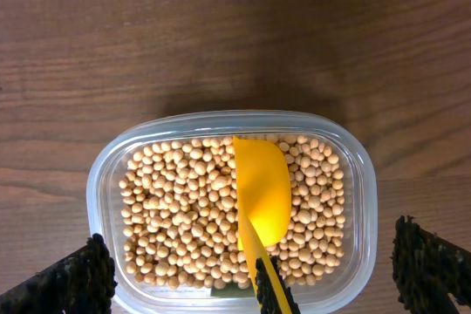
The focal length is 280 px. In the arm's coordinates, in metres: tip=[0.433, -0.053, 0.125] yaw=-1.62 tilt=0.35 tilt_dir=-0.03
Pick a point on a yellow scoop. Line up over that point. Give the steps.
Yellow scoop: at (262, 170)
Going straight down, the gripper lands at: (244, 221)
Offset right in the image ≈ 0.009 m
Offset up in the image ≈ 0.022 m
Image right, in the arm's axes = (cos(yaw), sin(yaw)) = (cos(-1.62), sin(-1.62)) = (-0.049, -0.999)
Image up, in the arm's axes = (-sin(yaw), cos(yaw)) = (0.999, -0.049)
Move = offset right * image right + offset up * image up = 0.009 * (-0.049, -0.999) + 0.022 * (0.999, -0.049) = (0.022, -0.010) m
Target = tip + move = (0.433, -0.053) + (0.022, -0.010) = (0.455, -0.063) m
Distance to move = sqrt(0.022^2 + (-0.010)^2) = 0.024 m
Lined up to begin with (within 0.02 m)? 0.024 >= 0.02, so no
